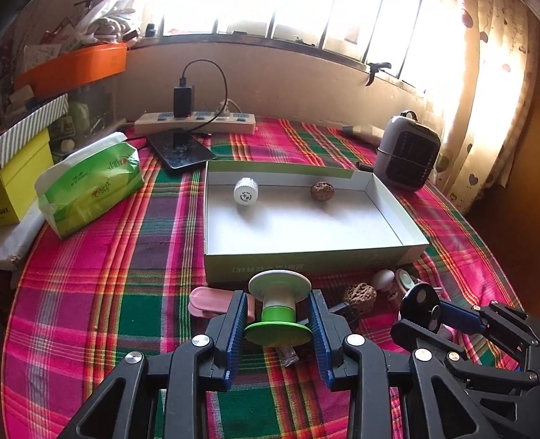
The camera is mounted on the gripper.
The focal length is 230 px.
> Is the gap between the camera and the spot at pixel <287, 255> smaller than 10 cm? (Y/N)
N
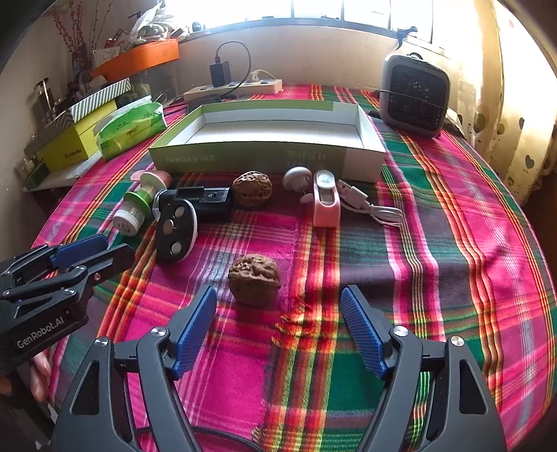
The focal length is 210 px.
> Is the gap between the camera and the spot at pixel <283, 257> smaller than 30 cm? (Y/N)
Y
